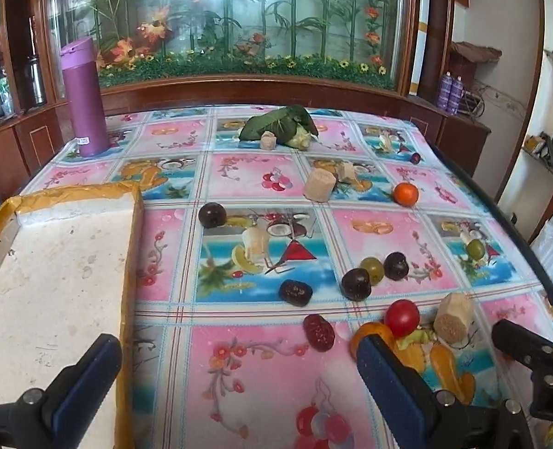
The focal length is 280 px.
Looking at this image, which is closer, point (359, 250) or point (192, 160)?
point (359, 250)

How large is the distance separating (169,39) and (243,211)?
3.934ft

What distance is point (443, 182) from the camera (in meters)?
0.449

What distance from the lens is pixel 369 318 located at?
21.6cm

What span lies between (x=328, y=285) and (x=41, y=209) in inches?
12.95

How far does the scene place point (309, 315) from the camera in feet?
0.655

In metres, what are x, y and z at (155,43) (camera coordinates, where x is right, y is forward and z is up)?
(-0.512, 1.019, 0.850)

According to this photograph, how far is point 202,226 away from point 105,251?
0.103 meters

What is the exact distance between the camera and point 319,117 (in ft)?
1.847

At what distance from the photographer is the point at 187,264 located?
24.3 centimetres

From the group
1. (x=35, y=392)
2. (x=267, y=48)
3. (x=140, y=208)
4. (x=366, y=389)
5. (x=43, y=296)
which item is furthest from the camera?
(x=267, y=48)

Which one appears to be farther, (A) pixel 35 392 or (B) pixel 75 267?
(B) pixel 75 267

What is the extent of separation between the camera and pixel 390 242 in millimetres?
295

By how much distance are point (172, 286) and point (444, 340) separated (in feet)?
0.791

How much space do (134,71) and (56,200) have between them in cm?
113.7

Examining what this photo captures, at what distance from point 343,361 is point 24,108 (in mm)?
1721

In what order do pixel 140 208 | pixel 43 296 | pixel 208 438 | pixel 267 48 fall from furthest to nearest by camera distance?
pixel 267 48
pixel 140 208
pixel 43 296
pixel 208 438

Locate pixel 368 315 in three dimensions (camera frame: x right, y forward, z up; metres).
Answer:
(0.078, 0.218, -0.073)

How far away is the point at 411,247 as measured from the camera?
0.294 m

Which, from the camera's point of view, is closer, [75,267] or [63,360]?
[63,360]

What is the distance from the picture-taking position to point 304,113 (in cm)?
44.4

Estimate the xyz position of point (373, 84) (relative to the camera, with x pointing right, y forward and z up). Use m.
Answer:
(0.515, 1.276, 0.721)

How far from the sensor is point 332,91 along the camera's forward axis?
1.230 meters
